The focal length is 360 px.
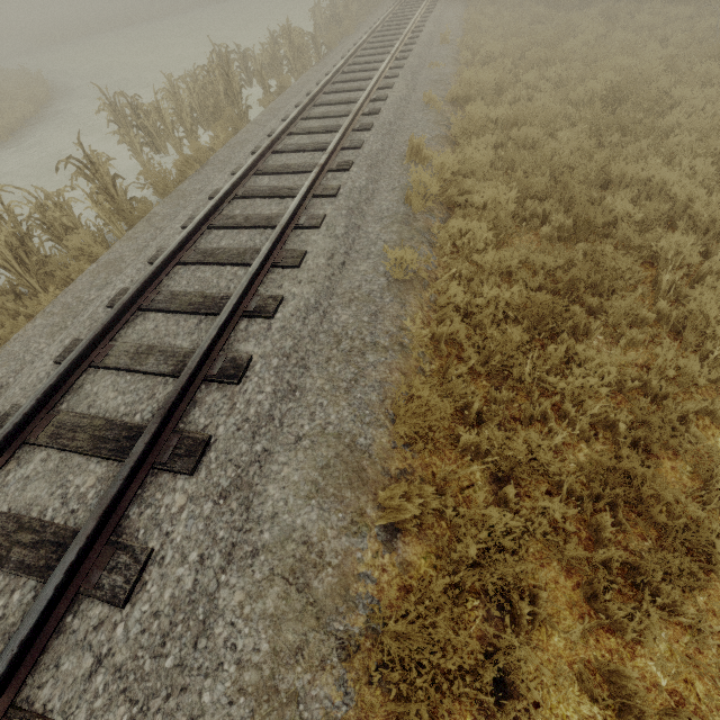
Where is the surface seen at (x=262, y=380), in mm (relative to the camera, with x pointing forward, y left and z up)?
(3814, 1031, -221)

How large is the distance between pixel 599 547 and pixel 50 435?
519cm

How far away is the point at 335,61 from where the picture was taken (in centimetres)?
1269

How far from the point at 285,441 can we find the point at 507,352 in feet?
8.42

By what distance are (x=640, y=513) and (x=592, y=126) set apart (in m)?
7.93

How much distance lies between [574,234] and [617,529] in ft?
15.2

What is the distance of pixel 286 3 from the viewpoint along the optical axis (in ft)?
114

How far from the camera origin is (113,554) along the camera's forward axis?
2.79 m

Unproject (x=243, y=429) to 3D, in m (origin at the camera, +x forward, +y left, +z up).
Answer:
(3.46, 1.12, -0.67)

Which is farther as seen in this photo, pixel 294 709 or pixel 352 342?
pixel 352 342

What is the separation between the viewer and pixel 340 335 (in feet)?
14.0

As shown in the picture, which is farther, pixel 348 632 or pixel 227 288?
pixel 227 288

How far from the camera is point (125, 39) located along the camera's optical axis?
32.1m

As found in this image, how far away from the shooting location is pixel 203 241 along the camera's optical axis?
229 inches

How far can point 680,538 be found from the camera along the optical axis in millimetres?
2902

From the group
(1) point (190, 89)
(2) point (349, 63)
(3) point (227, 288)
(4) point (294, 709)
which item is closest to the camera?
(4) point (294, 709)

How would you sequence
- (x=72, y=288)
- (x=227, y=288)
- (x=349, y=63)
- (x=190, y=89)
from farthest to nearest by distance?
(x=349, y=63)
(x=190, y=89)
(x=72, y=288)
(x=227, y=288)

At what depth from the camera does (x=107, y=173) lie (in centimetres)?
719

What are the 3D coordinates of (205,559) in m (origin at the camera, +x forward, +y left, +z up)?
(2.80, 1.20, -1.55)

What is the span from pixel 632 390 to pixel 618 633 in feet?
7.92

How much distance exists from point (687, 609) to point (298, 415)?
11.5 ft

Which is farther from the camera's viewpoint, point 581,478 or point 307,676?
point 581,478
